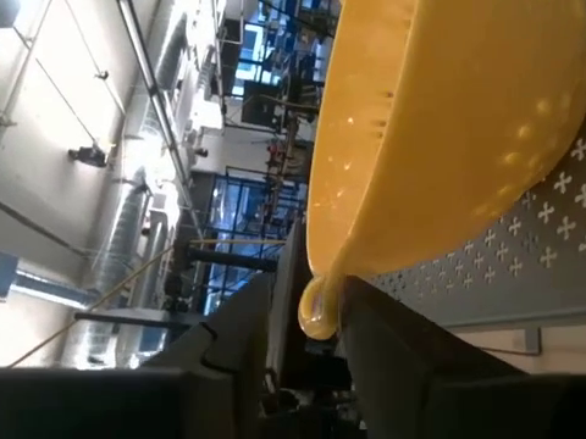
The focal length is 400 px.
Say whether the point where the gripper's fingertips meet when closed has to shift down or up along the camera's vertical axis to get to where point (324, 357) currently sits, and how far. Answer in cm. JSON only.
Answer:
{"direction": "down", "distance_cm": 32.9}

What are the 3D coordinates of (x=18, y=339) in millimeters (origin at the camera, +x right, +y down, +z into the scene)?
(-2310, 1013, 3182)

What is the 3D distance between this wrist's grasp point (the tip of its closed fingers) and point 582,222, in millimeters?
85

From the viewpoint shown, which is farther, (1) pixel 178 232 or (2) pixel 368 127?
(1) pixel 178 232

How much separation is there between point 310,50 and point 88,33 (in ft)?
8.135

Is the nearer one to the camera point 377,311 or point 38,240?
point 377,311

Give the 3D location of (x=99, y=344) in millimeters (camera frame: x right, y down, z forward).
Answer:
(-2185, 1412, 4323)

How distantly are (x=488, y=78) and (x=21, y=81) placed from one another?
3715mm

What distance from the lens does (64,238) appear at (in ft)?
12.537

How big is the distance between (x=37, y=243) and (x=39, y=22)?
1862 mm

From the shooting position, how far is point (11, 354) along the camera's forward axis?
312.1 cm

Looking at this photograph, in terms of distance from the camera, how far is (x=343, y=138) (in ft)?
0.699

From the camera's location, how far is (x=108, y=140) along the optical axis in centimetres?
431.1

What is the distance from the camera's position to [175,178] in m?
4.772

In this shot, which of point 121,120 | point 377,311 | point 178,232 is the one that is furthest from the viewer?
point 178,232

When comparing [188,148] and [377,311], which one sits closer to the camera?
[377,311]

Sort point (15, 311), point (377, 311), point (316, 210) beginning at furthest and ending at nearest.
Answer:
point (15, 311) → point (316, 210) → point (377, 311)

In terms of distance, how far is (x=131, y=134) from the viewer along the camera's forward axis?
14.440 ft

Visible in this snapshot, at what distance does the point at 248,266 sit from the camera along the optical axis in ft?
5.004

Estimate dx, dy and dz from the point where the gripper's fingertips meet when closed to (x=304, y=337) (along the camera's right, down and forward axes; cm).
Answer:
(2.3, 27.5, 87.9)

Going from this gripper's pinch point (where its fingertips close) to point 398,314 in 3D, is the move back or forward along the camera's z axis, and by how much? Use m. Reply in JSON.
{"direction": "back", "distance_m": 0.027}

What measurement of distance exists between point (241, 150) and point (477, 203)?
4.904 metres

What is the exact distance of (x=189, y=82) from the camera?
15.409 ft

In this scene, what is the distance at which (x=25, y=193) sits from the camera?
128.18 inches

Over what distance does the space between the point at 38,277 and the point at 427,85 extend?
12.955 feet

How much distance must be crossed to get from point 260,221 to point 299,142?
1117 mm

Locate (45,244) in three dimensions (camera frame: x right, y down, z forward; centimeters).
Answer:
(-232.1, 23.4, 357.6)
